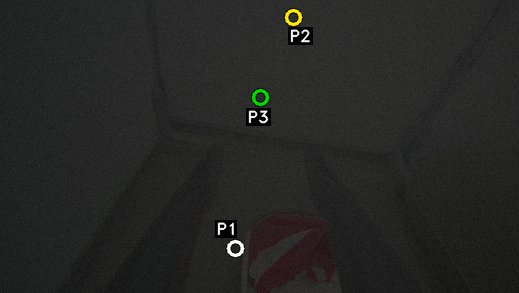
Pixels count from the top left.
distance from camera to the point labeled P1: 53.6 cm.
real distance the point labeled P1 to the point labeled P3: 48.5 cm.
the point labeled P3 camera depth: 73.0 cm.
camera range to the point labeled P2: 57.3 cm.
